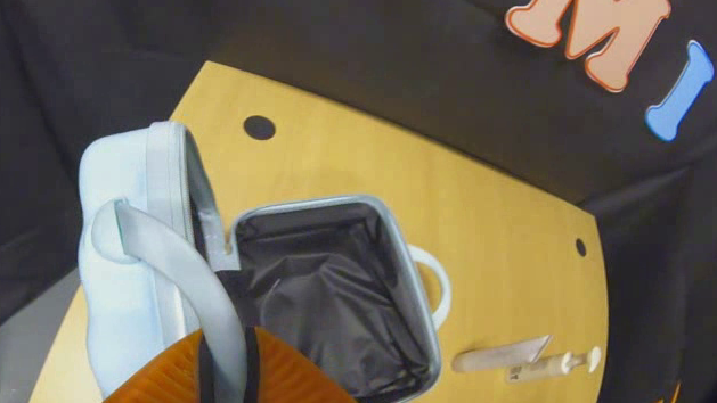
[INFO] the point at (384, 148) observed depth: 66.7 cm
[INFO] the suitcase handle at (185, 270) ↔ the point at (295, 173) distance: 44.6 cm
[INFO] measured distance the point at (268, 198) to the point at (371, 184): 17.8 cm
[INFO] the point at (189, 394) range from camera: 8.7 cm
[INFO] deeper object, the suitcase handle at (185, 270) vs the point at (371, 184): the point at (371, 184)
[INFO] viewer distance to the point at (499, 380): 51.9 cm
[INFO] the point at (219, 19) range from camera: 48.4 cm
